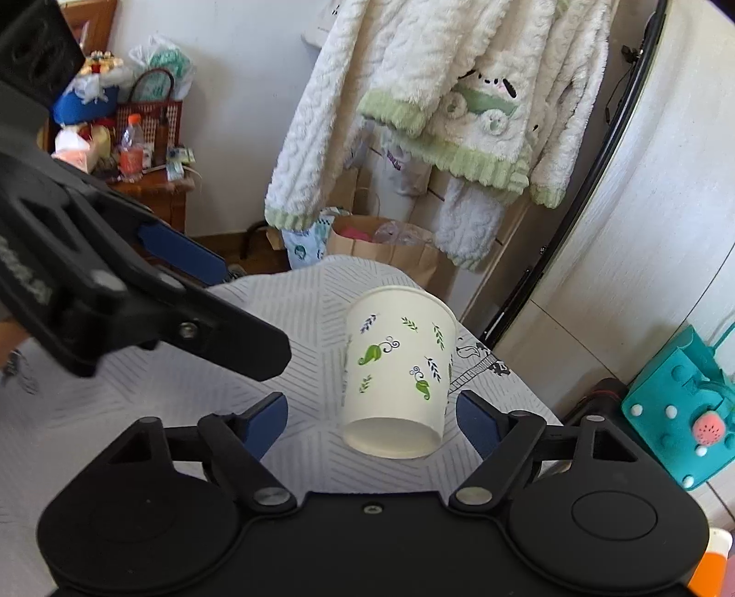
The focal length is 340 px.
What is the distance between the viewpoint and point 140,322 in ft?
0.222

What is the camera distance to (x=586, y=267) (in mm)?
689

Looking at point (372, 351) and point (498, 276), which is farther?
point (498, 276)

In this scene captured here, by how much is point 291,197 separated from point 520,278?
30.69 inches

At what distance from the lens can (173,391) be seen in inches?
6.73

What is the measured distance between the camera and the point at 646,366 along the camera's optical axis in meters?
0.582

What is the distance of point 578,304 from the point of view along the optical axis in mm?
727

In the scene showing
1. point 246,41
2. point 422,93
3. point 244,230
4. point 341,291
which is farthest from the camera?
point 244,230

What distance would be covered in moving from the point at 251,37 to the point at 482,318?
130.4cm

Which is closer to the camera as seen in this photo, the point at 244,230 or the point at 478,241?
the point at 478,241

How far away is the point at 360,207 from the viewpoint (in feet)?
4.371

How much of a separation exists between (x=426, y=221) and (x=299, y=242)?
1.481ft

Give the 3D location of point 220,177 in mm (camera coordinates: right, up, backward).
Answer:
(-567, 536, -1119)

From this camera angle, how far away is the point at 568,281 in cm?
73.3

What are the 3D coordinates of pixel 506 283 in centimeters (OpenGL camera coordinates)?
(47.4, 12.9, -113.4)

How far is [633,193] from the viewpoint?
55.2cm

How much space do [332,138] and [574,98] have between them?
0.553 m

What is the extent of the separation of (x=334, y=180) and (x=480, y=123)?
417 mm

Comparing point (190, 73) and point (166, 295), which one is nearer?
point (166, 295)

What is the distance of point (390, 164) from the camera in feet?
3.555

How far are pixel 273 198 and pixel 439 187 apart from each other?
22.79 inches

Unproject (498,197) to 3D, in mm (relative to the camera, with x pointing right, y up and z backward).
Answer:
(252, 244, -615)

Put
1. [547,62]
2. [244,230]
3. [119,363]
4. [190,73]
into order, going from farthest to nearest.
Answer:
[244,230] > [190,73] > [547,62] > [119,363]
